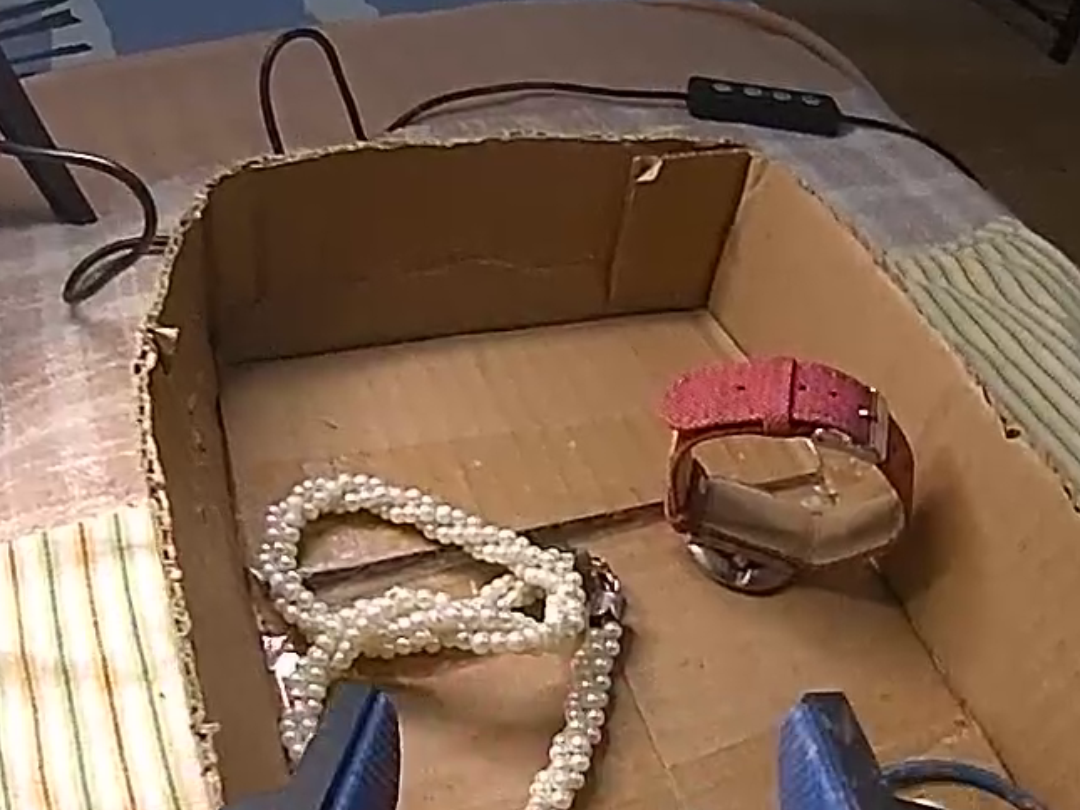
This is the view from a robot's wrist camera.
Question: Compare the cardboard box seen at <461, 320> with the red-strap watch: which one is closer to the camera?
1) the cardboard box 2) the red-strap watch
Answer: 2) the red-strap watch

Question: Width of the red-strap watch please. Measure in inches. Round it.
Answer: 2 inches

